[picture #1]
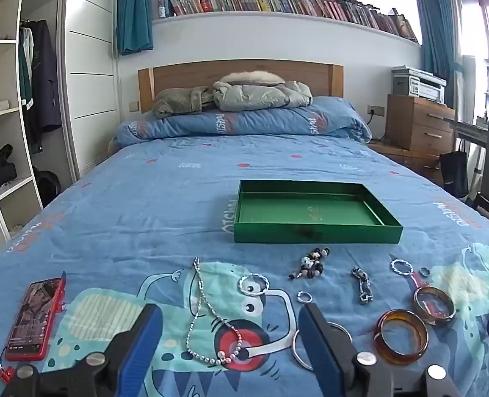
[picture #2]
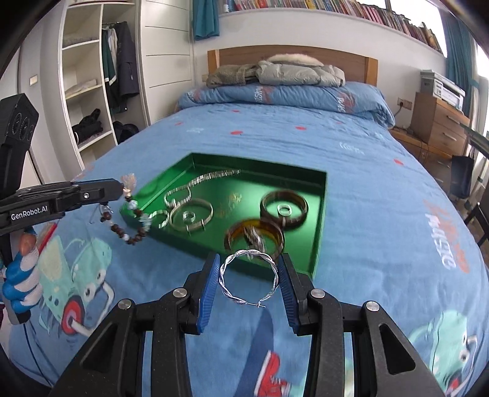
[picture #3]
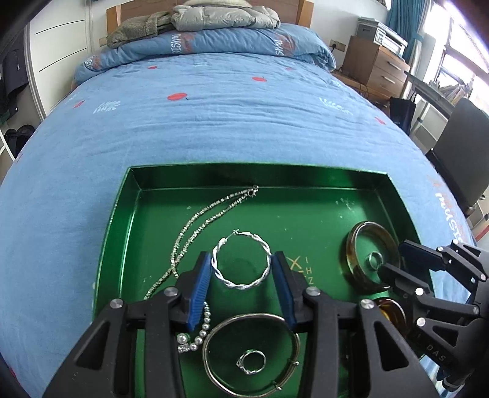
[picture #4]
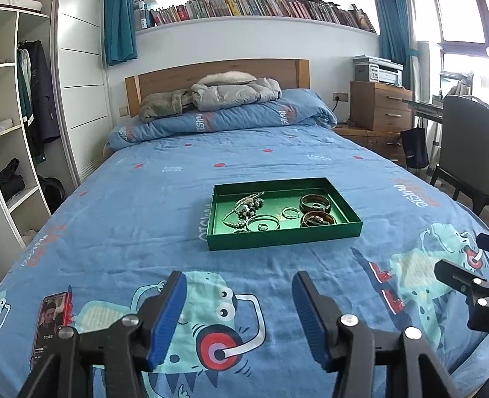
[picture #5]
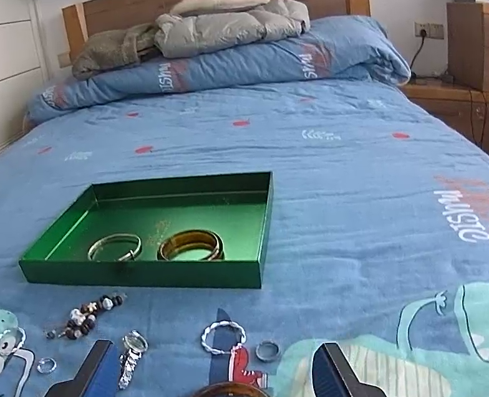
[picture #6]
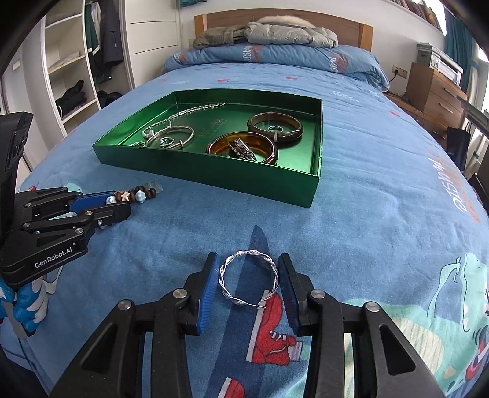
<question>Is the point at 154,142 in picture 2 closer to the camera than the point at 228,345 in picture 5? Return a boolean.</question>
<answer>false</answer>
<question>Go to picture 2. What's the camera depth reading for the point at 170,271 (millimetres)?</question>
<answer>about 213 mm</answer>
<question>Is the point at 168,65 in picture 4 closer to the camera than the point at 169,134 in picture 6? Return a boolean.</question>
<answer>false</answer>
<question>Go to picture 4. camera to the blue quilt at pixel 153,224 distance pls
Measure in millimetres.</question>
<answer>about 506 mm</answer>
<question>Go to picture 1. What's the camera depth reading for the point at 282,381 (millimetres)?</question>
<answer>about 204 mm</answer>
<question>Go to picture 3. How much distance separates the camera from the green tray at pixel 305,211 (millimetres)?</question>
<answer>about 179 mm</answer>
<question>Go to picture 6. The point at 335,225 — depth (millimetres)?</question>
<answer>about 141 mm</answer>
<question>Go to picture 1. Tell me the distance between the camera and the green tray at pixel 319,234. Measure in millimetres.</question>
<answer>about 406 mm</answer>
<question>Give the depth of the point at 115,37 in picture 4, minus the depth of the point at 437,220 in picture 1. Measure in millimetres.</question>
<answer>875 mm</answer>
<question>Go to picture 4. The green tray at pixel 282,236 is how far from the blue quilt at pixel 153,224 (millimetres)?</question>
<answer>about 298 mm</answer>
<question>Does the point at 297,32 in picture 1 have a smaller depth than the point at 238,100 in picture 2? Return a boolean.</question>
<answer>false</answer>
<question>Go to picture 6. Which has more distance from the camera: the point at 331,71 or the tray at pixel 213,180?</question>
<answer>the point at 331,71</answer>
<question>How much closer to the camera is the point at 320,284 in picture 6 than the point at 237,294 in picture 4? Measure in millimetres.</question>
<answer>215 mm</answer>
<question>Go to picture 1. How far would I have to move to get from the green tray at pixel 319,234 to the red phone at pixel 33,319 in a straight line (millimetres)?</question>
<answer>about 464 mm</answer>
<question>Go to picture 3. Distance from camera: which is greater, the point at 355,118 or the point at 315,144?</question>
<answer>the point at 355,118</answer>
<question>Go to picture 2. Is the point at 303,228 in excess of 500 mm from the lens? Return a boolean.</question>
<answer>false</answer>
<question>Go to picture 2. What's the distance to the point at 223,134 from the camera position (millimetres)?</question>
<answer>about 602 mm</answer>
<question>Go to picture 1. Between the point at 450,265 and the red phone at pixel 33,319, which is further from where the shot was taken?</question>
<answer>the point at 450,265</answer>
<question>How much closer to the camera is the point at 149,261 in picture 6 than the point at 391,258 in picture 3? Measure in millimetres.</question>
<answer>24 mm</answer>
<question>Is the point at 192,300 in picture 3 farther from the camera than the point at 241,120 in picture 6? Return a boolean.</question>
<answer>false</answer>
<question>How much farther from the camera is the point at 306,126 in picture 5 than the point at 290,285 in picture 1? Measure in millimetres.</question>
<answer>546 mm</answer>
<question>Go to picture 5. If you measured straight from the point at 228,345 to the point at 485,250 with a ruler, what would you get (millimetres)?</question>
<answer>about 317 mm</answer>
